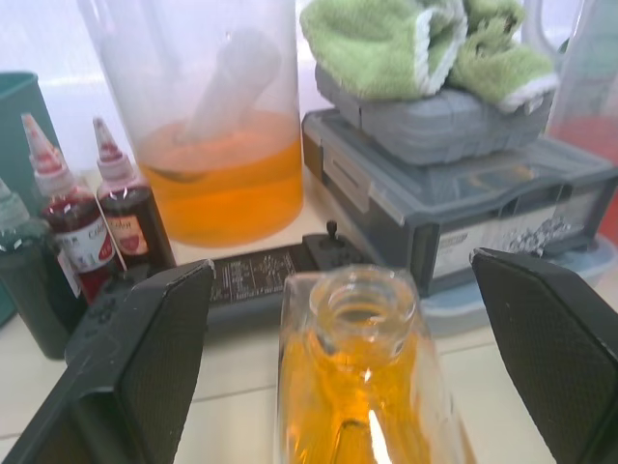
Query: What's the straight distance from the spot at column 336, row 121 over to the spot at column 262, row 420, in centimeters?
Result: 26.1 centimeters
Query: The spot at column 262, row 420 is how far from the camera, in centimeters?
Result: 21.7 centimeters
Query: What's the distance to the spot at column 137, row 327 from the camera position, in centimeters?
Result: 6.1 centimeters
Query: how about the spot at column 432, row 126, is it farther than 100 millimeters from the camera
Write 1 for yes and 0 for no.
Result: 1
